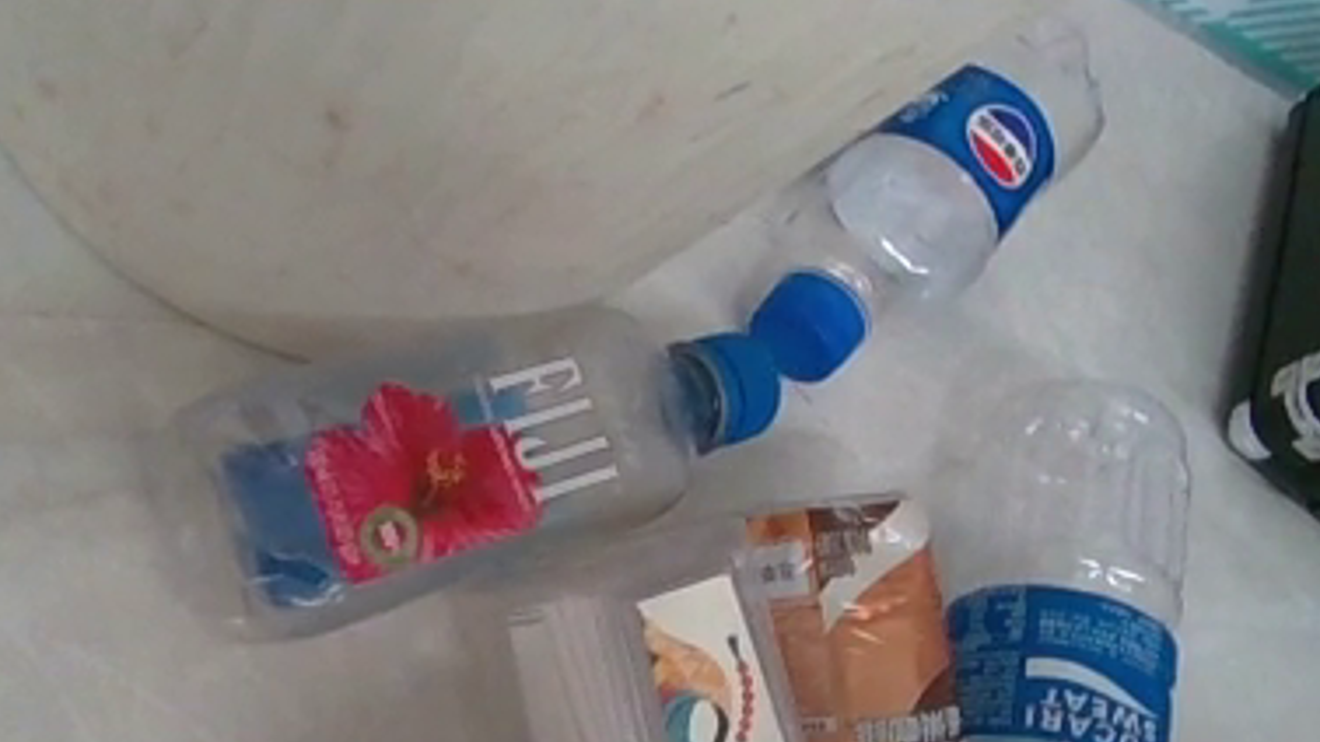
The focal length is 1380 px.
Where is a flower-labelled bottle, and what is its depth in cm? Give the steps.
Pixel: (341, 488)
Edges: (440, 342), (513, 554)
Size in the image = sqrt((513 - 440)^2 + (554 - 342)^2) = 224 px
Real size: about 5.1 cm
Distance = focal length * real size / size in the image = 1380 * 5.1 / 224 = 31.4 cm
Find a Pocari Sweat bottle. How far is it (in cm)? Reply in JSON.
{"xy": [1066, 495], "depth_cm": 39.1}
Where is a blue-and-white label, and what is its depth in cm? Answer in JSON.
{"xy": [1073, 670], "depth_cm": 36.1}
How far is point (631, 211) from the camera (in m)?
0.28
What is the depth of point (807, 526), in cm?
33.9
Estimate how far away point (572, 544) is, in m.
0.32
